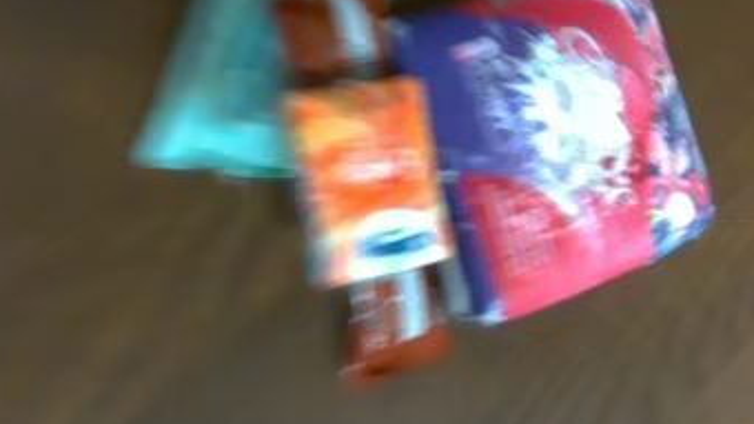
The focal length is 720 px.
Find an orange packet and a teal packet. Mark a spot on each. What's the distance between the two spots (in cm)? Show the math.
Orange packet: pixel (371, 189), depth ~ 28.0 cm
Teal packet: pixel (211, 129), depth ~ 30.5 cm
Difference in the image plane ~ 7.6 cm
Depth difference = 30.5 - 28.0 = 2.5 cm
Straight-line distance = sqrt(difference in the image plane**2 + depth difference**2) = sqrt(7.6**2 + 2.5**2) = 8.0 cm
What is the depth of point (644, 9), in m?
0.31
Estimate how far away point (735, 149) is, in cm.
38.8
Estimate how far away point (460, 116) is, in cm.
28.7
